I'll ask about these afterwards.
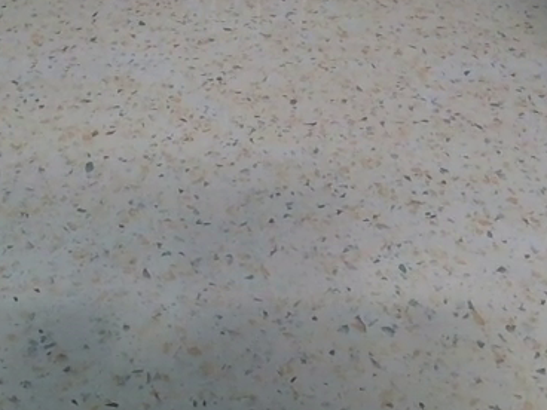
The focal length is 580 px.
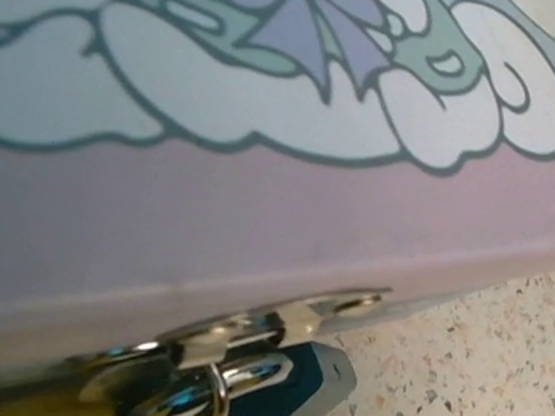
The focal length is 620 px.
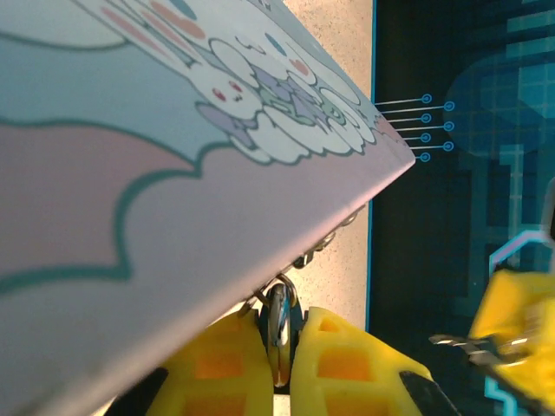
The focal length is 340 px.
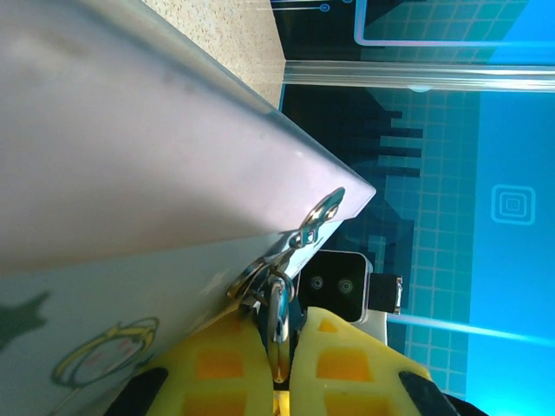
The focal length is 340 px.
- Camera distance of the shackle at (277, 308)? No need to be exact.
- Approximately 0.08 metres.
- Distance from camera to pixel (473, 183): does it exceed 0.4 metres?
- Yes.
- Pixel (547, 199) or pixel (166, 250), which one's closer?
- Pixel (166, 250).
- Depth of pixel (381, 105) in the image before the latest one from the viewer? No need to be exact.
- Approximately 0.68 metres.
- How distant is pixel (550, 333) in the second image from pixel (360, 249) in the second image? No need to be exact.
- Approximately 0.15 metres.
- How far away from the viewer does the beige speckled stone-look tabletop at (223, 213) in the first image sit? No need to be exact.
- Approximately 0.22 metres.
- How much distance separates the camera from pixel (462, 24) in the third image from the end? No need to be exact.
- Approximately 0.07 metres.
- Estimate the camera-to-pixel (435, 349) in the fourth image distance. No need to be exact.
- Approximately 0.63 metres.
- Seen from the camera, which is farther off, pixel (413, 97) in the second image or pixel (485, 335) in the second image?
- Pixel (485, 335) in the second image.
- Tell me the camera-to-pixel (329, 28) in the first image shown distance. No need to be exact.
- Approximately 0.31 metres.
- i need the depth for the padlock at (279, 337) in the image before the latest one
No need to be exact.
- Approximately 0.07 metres.
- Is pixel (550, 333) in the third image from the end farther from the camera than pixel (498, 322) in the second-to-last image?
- Yes.
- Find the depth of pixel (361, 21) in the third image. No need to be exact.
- Approximately 0.55 metres.
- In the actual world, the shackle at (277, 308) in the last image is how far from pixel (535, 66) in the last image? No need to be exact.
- Approximately 0.82 metres.
